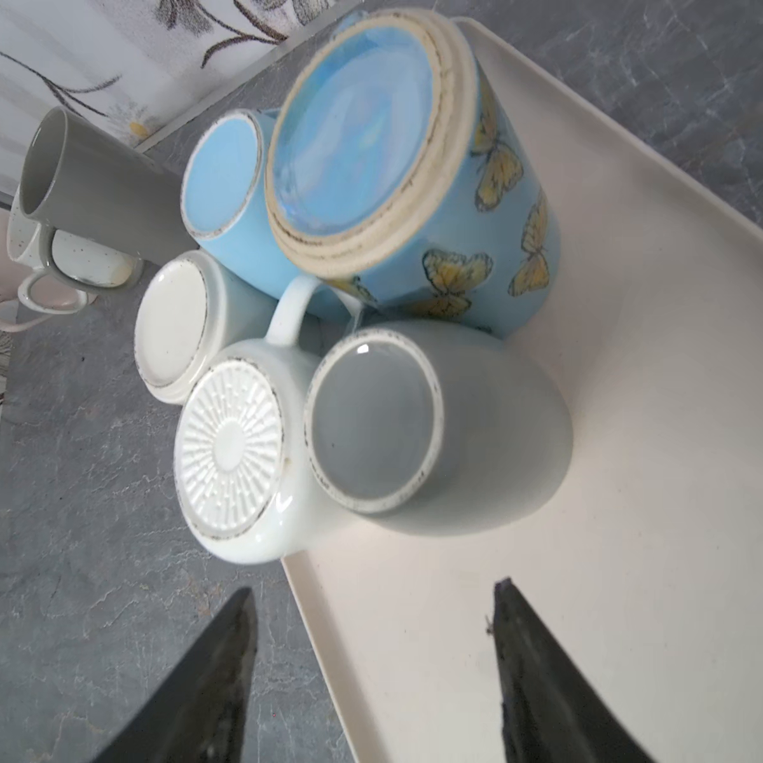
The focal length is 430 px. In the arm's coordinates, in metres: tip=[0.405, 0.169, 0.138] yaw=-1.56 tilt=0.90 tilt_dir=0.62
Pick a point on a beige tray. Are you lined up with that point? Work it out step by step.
Beige tray: at (737, 563)
Where the gripper would land if lowered vertically: (530, 549)
Error right in the picture ≈ 0.071 m
Error up in the picture ≈ 0.001 m
Picture right, in the arm's axes = (cos(yaw), sin(yaw)) = (cos(-1.56), sin(-1.56)) = (0.011, -1.000)
Picture up, in the arm's axes = (-sin(yaw), cos(yaw)) = (1.000, 0.011)
Move = error right × picture right + error up × picture up = 0.071 × (0.011, -1.000) + 0.001 × (1.000, 0.011) = (0.002, -0.071) m
Target = tip + move = (0.405, 0.169) + (0.002, -0.071) = (0.407, 0.098) m
Distance to move = √(0.002² + (-0.071)²) = 0.071 m
Lined up (within 0.02 m)? 0.071 ≥ 0.02, so no
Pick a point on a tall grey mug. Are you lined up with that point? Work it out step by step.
Tall grey mug: at (93, 189)
Where the gripper would land if lowered vertically: (530, 549)
Error right in the picture ≈ -0.268 m
Error up in the picture ≈ 0.222 m
Picture right, in the arm's axes = (cos(yaw), sin(yaw)) = (cos(-1.56), sin(-1.56)) = (0.011, -1.000)
Picture up, in the arm's axes = (-sin(yaw), cos(yaw)) = (1.000, 0.011)
Move = error right × picture right + error up × picture up = -0.268 × (0.011, -1.000) + 0.222 × (1.000, 0.011) = (0.219, 0.270) m
Target = tip + move = (0.405, 0.169) + (0.219, 0.270) = (0.624, 0.439) m
Distance to move = √(0.219² + 0.270²) = 0.348 m
Lined up (within 0.02 m)? 0.348 ≥ 0.02, so no
